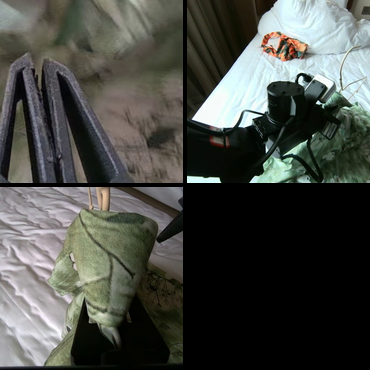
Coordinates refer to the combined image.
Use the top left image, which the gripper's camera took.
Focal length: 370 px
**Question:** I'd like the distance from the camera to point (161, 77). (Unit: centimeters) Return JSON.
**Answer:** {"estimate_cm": 25.3}

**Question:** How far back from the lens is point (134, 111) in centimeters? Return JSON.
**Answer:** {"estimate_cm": 26.0}

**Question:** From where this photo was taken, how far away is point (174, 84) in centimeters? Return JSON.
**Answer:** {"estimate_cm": 25.1}

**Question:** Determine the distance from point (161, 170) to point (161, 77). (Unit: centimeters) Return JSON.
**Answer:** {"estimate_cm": 6.0}

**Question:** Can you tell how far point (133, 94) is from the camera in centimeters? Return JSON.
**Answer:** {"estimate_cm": 26.0}

